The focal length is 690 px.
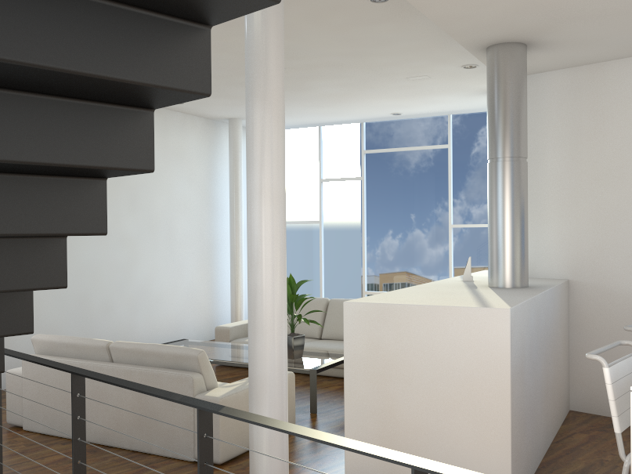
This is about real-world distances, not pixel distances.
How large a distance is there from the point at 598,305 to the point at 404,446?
1.96 m

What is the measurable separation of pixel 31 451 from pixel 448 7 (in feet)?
10.2

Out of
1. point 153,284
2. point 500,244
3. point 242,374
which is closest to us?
point 500,244

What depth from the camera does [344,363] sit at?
319 centimetres

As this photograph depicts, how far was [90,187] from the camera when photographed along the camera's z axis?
1967 millimetres

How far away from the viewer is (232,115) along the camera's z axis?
732 centimetres

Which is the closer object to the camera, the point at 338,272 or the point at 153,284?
the point at 153,284

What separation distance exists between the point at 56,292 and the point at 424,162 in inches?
160

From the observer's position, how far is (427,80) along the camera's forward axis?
574 centimetres

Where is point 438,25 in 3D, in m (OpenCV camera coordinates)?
(0.62, -1.07, 3.52)

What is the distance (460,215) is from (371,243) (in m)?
1.07

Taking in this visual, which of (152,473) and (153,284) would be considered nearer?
(152,473)

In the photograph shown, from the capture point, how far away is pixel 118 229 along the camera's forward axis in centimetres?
629

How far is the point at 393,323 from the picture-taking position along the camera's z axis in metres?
3.08

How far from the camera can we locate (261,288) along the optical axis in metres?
2.56

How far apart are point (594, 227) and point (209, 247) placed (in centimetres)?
427

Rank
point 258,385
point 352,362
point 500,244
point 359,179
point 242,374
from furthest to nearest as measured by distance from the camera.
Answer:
point 359,179, point 242,374, point 500,244, point 352,362, point 258,385

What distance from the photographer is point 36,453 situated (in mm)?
3673

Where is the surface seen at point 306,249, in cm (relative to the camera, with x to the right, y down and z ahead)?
(-11, 15, 829)

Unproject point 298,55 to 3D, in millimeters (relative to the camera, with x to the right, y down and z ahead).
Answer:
(-121, -1273, 4866)

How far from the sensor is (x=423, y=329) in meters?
3.02

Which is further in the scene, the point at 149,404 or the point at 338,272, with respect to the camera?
the point at 338,272

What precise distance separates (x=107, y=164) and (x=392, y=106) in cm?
548
